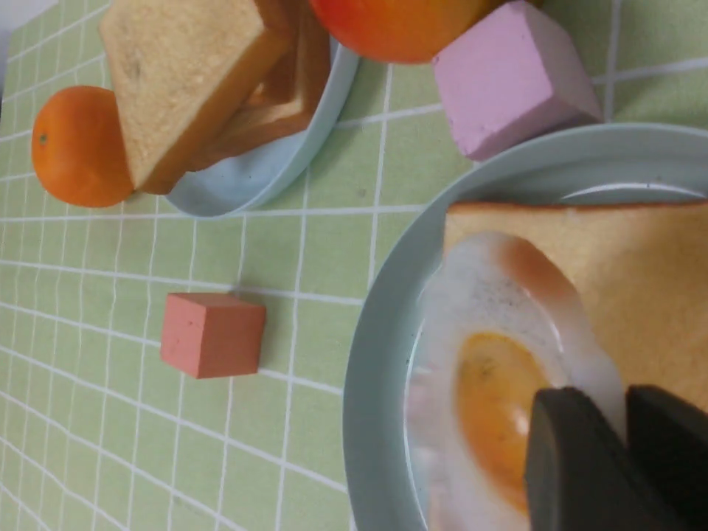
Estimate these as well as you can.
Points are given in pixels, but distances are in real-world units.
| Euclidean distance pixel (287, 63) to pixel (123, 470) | 283 mm. |
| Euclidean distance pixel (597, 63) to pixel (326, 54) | 131 mm. |
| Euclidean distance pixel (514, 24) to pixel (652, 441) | 142 mm. |
